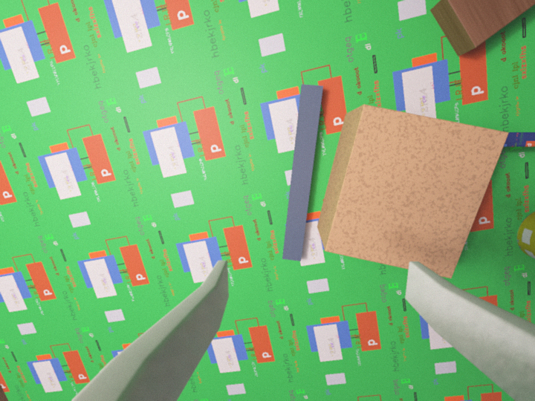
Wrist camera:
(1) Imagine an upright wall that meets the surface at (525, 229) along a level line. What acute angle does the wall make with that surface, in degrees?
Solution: 0
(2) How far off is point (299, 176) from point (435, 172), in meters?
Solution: 0.16
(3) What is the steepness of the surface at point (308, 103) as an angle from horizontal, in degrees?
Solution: 0
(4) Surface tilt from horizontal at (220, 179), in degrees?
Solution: 0
